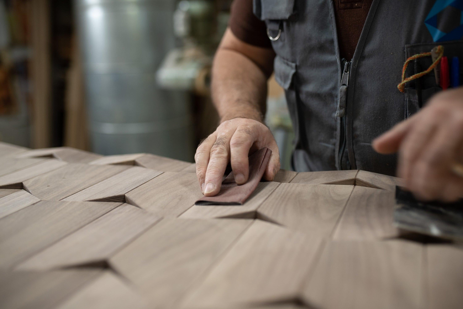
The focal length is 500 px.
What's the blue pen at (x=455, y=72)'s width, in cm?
Around 1.3 cm, I'd say.
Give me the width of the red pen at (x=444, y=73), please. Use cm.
Around 1.3 cm, I'd say.
